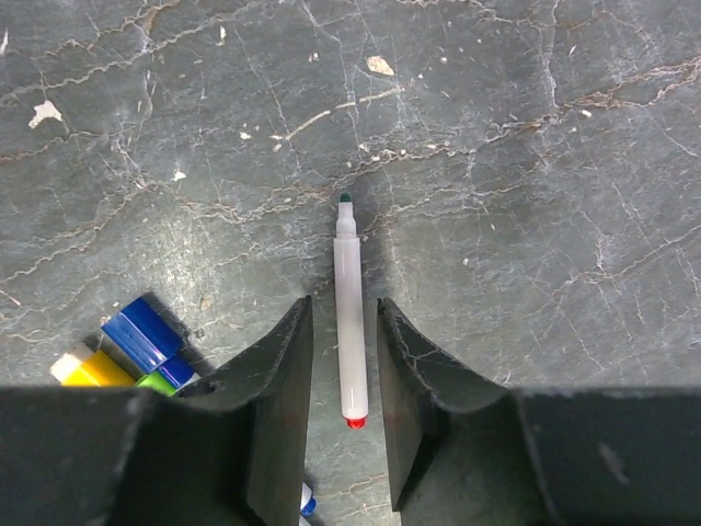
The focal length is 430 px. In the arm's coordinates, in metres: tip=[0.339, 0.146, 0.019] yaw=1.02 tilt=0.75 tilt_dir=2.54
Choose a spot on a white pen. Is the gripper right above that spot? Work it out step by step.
White pen: pixel (346, 243)
Where the gripper would land: (344, 311)
Gap right in the image ≈ 0.001 m
Gap up in the image ≈ 0.024 m
Image right, in the arm's axes = (cos(yaw), sin(yaw)) = (cos(1.02), sin(1.02)) = (0.523, 0.852)
Image up, in the arm's axes = (-sin(yaw), cos(yaw)) = (-0.852, 0.523)
Move = gap right · image right + gap up · image up = 0.001 · (0.523, 0.852) + 0.024 · (-0.852, 0.523) = (-0.020, 0.013) m
Goal = tip + move = (0.339, 0.146) + (-0.020, 0.013) = (0.319, 0.159) m
Length of the move = √((-0.020)² + 0.013²) = 0.024 m
Lined up (within 0.02 m)? 0.024 ≥ 0.02, so no
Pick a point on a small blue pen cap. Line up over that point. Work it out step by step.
Small blue pen cap: pixel (137, 329)
Where the gripper would land: (344, 311)
Gap right in the image ≈ -0.070 m
Gap up in the image ≈ -0.004 m
Image right, in the arm's axes = (cos(yaw), sin(yaw)) = (cos(1.02), sin(1.02)) = (0.523, 0.852)
Image up, in the arm's axes = (-sin(yaw), cos(yaw)) = (-0.852, 0.523)
Move = gap right · image right + gap up · image up = -0.070 · (0.523, 0.852) + (-0.004) · (-0.852, 0.523) = (-0.033, -0.062) m
Goal = tip + move = (0.339, 0.146) + (-0.033, -0.062) = (0.306, 0.084) m
Length of the move = √((-0.033)² + (-0.062)²) = 0.070 m
Lined up already (within 0.02 m)? 0.070 ≥ 0.02, so no
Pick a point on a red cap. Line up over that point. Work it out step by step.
Red cap: pixel (354, 422)
Where the gripper would land: (344, 311)
Gap right in the image ≈ 0.004 m
Gap up in the image ≈ -0.045 m
Image right, in the arm's axes = (cos(yaw), sin(yaw)) = (cos(1.02), sin(1.02)) = (0.523, 0.852)
Image up, in the arm's axes = (-sin(yaw), cos(yaw)) = (-0.852, 0.523)
Move = gap right · image right + gap up · image up = 0.004 · (0.523, 0.852) + (-0.045) · (-0.852, 0.523) = (0.040, -0.020) m
Goal = tip + move = (0.339, 0.146) + (0.040, -0.020) = (0.379, 0.126) m
Length of the move = √(0.040² + (-0.020)²) = 0.045 m
Lined up already (within 0.02 m)? 0.045 ≥ 0.02, so no
